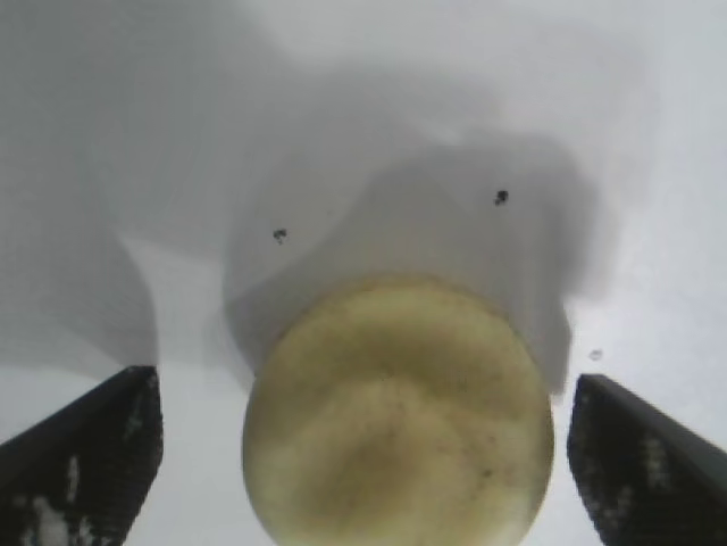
Prompt: What's the depth of point [554, 382] in this frame? Reply in plain English.
Response: Its depth is about 12.6cm.

Prompt: camera to point [341, 506] distance pls
Reply in plain English.
Response: Maybe 9.7cm.

Prompt: How far is point [266, 385] from me, looking through this camera? Reply in plain English.
Response: Its depth is about 10.1cm.

Prompt: Can you tell if point [575, 99] is more than 5.6cm away from the camera?
Response: Yes

Prompt: How far away from the viewer does point [349, 308] sit? Reply in plain English.
Response: Maybe 10.1cm.

Prompt: Give me the depth of point [322, 55]. Reply in plain English.
Response: Estimated at 10.5cm.

Prompt: I need the actual distance from point [322, 55] to point [554, 382], not the on-screen one. Reply in plain English.
Response: My estimate is 8.2cm.

Prompt: Is point [231, 197] less than 7.6cm from the camera?
Response: No

